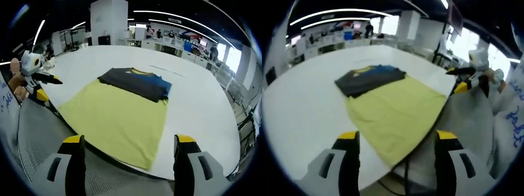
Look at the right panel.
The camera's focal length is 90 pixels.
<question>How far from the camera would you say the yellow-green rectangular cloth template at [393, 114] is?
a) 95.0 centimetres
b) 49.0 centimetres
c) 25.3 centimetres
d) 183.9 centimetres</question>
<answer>c</answer>
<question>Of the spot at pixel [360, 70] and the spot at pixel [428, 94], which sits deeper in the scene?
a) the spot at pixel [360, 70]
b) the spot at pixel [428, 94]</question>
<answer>a</answer>
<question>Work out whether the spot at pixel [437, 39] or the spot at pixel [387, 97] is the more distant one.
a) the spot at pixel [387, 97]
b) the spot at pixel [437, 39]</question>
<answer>b</answer>
